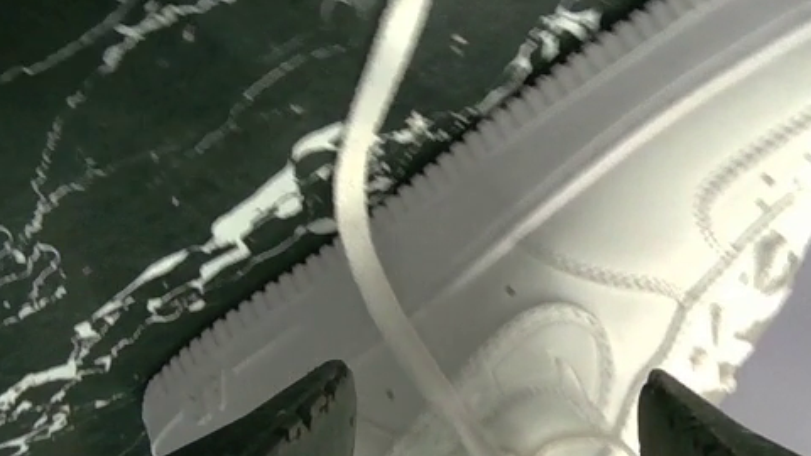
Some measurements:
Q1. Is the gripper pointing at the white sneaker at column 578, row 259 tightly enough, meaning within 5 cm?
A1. yes

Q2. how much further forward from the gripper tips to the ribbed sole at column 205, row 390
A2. ~3.0 cm

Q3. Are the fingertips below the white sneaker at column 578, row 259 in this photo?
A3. yes

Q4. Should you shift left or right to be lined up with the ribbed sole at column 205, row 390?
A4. left

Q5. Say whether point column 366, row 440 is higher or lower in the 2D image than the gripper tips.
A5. lower

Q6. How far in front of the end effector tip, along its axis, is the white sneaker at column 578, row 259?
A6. ~4.1 cm

